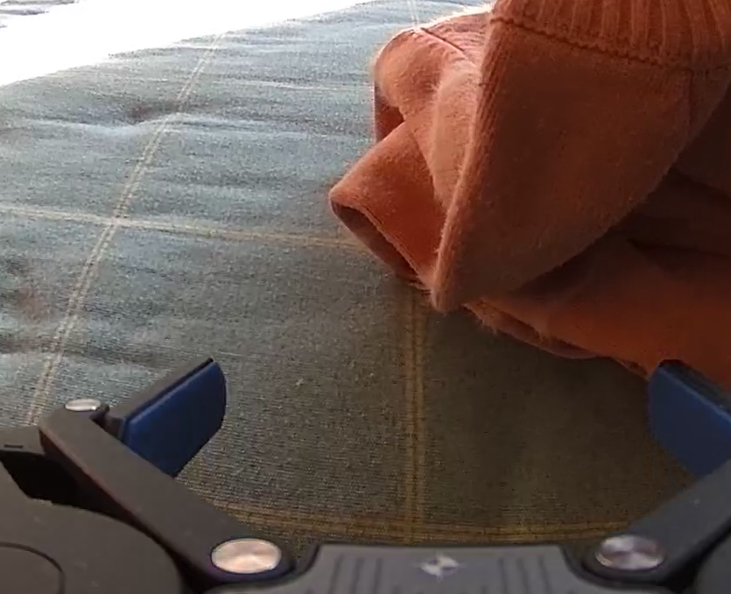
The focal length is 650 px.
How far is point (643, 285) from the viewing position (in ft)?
0.764

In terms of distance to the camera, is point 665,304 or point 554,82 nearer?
point 554,82

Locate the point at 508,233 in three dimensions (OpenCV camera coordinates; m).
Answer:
(0.039, -0.017, 0.178)

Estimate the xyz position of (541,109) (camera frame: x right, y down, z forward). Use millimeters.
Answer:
(43, -46, 153)

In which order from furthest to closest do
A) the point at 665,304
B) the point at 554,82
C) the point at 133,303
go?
the point at 133,303
the point at 665,304
the point at 554,82

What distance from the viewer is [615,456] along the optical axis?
0.253 metres

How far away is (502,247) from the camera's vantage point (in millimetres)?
182

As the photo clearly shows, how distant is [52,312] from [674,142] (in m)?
0.269

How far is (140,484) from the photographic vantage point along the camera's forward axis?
3.02 inches

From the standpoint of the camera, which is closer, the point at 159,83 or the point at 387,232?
the point at 387,232

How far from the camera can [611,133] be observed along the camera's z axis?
152 mm

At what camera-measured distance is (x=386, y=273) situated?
1.030 feet

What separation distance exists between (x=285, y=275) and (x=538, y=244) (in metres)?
0.158

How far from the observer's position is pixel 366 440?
10.06 inches

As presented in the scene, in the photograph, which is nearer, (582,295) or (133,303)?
(582,295)

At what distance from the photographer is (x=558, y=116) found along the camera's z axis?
15.3cm

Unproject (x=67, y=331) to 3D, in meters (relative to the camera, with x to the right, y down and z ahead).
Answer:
(-0.137, 0.019, 0.280)

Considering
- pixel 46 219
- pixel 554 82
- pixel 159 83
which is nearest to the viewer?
pixel 554 82

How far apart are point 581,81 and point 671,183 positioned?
8.2 centimetres

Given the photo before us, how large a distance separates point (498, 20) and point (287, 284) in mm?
181

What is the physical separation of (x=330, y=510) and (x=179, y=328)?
0.106m

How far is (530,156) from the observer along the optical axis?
16.1cm

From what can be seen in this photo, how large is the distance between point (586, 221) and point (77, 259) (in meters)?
0.249
